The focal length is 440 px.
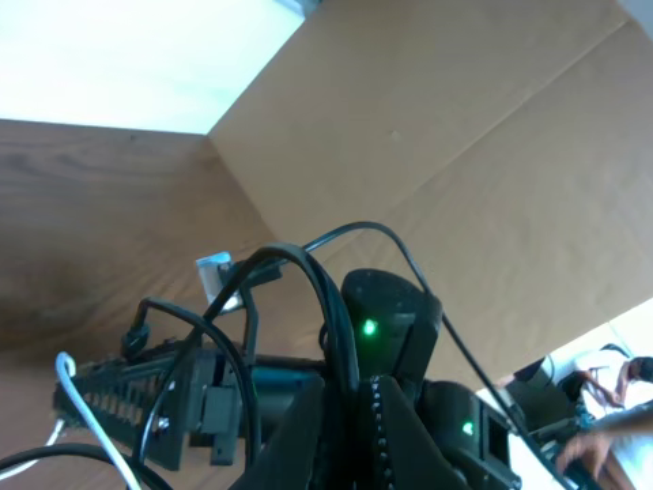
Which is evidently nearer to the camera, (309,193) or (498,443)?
(498,443)

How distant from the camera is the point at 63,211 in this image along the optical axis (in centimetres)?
64.7

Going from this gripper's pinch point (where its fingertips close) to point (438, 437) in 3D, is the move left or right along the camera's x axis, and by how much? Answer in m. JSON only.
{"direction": "right", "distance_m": 0.071}

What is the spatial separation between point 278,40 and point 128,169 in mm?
394

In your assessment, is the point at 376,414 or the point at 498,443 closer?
the point at 376,414

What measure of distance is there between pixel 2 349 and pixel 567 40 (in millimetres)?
895

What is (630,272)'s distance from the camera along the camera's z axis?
28.72 inches

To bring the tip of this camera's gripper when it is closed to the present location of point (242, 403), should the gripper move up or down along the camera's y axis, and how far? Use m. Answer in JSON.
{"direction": "down", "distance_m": 0.061}

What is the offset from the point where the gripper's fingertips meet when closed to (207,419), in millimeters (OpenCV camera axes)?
(-72, 65, 158)

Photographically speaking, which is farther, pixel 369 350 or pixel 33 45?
pixel 33 45

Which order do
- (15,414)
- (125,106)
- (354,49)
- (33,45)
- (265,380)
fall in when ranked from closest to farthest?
(265,380) → (15,414) → (33,45) → (125,106) → (354,49)

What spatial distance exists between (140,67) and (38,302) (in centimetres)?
41.4

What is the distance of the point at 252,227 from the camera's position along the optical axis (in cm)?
98.1

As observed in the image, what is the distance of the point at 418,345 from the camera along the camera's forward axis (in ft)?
0.89

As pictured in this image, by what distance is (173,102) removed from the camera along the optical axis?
2.888ft

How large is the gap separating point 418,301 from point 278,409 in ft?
0.38

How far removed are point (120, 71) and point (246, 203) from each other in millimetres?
379

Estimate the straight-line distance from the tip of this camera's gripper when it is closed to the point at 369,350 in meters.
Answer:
0.18

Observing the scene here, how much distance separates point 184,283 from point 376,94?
0.50 m

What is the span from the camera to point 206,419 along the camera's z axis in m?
0.25

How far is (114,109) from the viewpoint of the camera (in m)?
0.80

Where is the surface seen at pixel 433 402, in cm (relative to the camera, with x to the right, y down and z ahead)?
(7.8, 11.4, 31.6)

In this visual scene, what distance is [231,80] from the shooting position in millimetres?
936

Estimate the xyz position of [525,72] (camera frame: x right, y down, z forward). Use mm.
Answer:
(343, -296, 737)

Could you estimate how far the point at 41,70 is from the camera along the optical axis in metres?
0.63

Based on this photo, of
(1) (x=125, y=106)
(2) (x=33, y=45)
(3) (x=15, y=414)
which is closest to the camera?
(3) (x=15, y=414)

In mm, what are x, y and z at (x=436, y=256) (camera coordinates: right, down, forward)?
(220, 23, 873)
